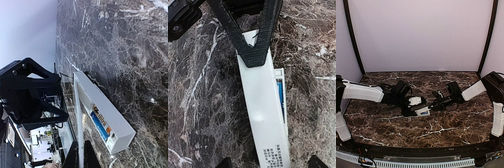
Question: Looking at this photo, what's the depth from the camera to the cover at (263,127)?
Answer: About 0.106 metres

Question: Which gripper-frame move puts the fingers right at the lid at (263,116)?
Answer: Left: 0.006 metres, then up: 0.027 metres, then forward: 0.027 metres

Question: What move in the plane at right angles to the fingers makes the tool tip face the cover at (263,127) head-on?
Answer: Left: 0.006 metres, then up: 0.018 metres

